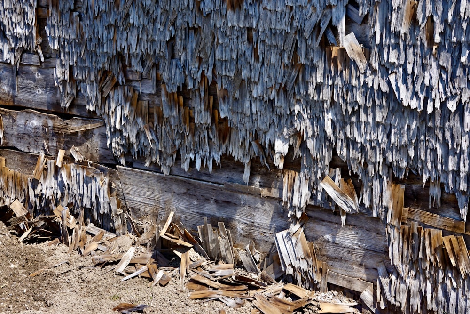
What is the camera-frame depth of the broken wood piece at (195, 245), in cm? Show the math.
Opposite edges: (183, 229), (208, 259)
True span parallel to the image plane ~ 33.0 cm
Span in the image = sqrt((208 - 183)**2 + (259 - 229)**2) = 39 px
Focal length ~ 420 px
Depth = focal length * true span / span in the image = 420 * 33.0 / 39 = 355.4 cm
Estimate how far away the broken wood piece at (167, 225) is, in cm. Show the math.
Opposite edges: (173, 211), (161, 236)
True span parallel to the image plane ~ 24.2 cm
Span in the image = sqrt((173 - 161)**2 + (236 - 211)**2) = 28 px
Depth = focal length * true span / span in the image = 420 * 24.2 / 28 = 363.0 cm
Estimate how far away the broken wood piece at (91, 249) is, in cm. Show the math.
Opposite edges: (82, 254), (97, 243)
True span parallel to the image plane ~ 16.6 cm
Span in the image = sqrt((97 - 82)**2 + (254 - 243)**2) = 19 px
Depth = focal length * true span / span in the image = 420 * 16.6 / 19 = 366.9 cm
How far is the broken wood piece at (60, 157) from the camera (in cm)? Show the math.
Opposite edges: (62, 149), (58, 166)
True span parallel to the image plane ~ 16.6 cm
Span in the image = sqrt((62 - 58)**2 + (166 - 149)**2) = 17 px
Depth = focal length * true span / span in the image = 420 * 16.6 / 17 = 410.1 cm
